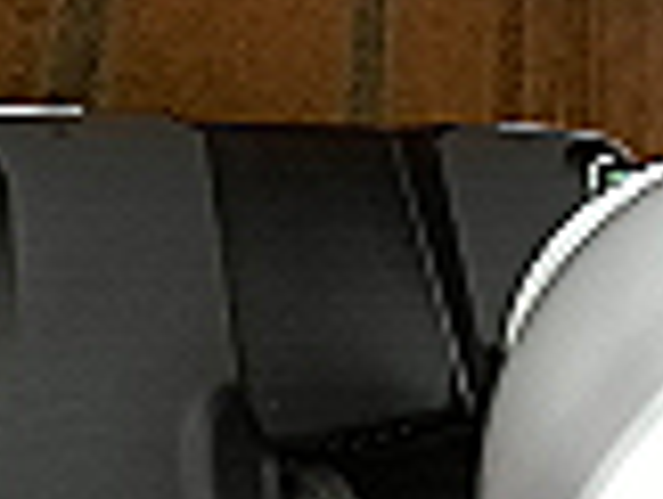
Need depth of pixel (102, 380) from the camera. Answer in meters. 0.460
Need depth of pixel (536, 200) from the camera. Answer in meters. 0.616
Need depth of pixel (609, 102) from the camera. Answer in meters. 1.056
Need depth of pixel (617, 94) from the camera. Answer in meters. 1.066
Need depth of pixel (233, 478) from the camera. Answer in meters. 0.446
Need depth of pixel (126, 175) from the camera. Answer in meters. 0.487
